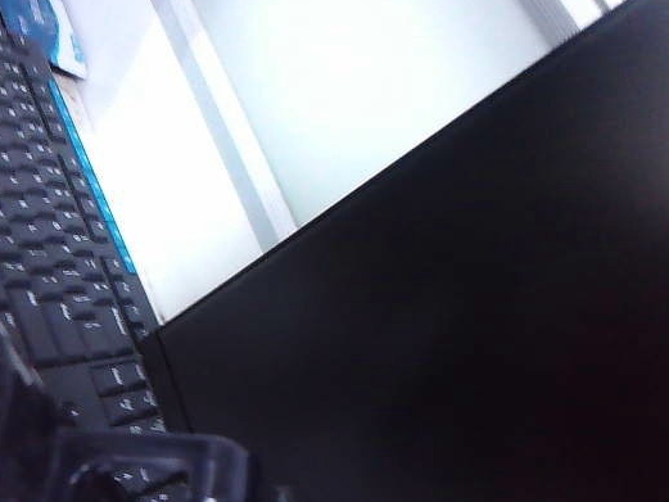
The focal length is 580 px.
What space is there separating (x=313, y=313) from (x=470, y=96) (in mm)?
246

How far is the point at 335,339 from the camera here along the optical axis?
0.256 metres

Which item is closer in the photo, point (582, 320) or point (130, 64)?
point (582, 320)

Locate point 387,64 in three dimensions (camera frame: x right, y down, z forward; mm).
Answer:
(41, -146, 468)

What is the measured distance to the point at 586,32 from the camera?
21.8 cm

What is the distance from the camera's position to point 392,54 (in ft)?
1.530

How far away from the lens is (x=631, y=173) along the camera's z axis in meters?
0.204

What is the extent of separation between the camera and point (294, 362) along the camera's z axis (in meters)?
0.265

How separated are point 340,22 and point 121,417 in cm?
34.9

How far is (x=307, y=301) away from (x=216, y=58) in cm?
36.3

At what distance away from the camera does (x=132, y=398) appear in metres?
0.362

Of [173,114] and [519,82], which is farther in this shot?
[173,114]

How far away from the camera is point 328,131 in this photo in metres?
0.490

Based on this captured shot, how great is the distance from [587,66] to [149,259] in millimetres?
424

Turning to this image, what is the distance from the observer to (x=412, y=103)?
0.455m

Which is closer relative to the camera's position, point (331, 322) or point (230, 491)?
point (230, 491)

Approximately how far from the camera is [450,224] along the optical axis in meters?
0.235

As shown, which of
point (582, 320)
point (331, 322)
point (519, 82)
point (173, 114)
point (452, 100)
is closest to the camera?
point (582, 320)

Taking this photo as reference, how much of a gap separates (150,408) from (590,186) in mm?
290

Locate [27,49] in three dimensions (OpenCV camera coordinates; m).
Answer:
(-0.251, -0.165, 0.479)

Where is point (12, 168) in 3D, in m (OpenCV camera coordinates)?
(-0.216, -0.055, 0.389)

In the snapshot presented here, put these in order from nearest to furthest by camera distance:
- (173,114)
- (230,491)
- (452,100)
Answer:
(230,491), (452,100), (173,114)

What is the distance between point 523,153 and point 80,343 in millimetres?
279
